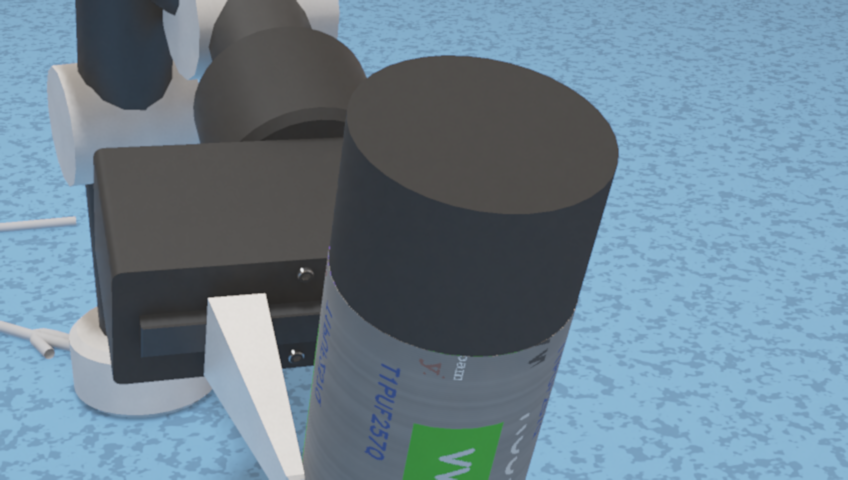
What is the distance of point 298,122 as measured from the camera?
423 millimetres

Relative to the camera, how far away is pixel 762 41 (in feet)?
4.173

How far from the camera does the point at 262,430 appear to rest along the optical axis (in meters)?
0.349

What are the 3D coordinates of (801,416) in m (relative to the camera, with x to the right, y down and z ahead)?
(0.185, 0.087, 0.630)

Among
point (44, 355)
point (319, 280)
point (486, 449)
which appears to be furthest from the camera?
point (44, 355)

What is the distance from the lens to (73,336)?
2.052 ft

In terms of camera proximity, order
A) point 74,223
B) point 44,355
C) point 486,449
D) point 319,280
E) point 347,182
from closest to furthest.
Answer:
point 347,182 < point 486,449 < point 319,280 < point 44,355 < point 74,223

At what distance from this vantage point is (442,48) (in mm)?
1232

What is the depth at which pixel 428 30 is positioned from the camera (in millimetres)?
1293

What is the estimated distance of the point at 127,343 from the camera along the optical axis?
38.2cm

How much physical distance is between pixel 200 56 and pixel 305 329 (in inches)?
6.43

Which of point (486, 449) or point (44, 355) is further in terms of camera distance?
point (44, 355)

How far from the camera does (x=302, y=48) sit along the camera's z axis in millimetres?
452

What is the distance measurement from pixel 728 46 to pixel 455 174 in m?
1.045

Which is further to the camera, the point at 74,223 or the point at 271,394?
the point at 74,223

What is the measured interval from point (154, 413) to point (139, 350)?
9.48 inches

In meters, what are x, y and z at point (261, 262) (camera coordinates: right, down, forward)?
(-0.048, 0.007, 0.376)

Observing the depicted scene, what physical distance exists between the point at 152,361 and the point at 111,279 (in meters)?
0.036

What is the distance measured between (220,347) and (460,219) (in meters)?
0.134

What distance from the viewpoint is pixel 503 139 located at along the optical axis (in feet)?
0.909

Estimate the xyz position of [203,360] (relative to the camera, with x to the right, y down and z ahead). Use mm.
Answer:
(-68, 37, 395)

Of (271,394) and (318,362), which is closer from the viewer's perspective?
(318,362)

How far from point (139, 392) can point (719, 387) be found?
289 mm
